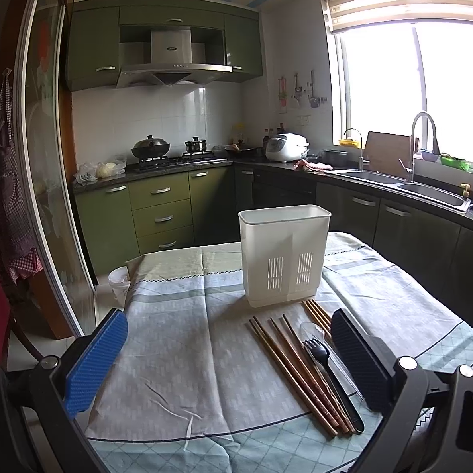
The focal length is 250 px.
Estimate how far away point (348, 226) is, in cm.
114.4
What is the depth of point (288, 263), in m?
0.389
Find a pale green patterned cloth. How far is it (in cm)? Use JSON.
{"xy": [191, 341], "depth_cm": 35.1}
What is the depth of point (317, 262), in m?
0.401
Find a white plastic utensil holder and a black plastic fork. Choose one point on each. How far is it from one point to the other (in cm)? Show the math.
White plastic utensil holder: pixel (284, 257), depth ≈ 38.2 cm
Black plastic fork: pixel (330, 377), depth ≈ 26.7 cm
Offset in the image plane ≈ 15.9 cm
Depth offset = 38.2 − 26.7 = 11.5 cm
Total distance = √(offset in the image plane² + depth offset²) = √(15.9² + 11.5²) = 19.6 cm
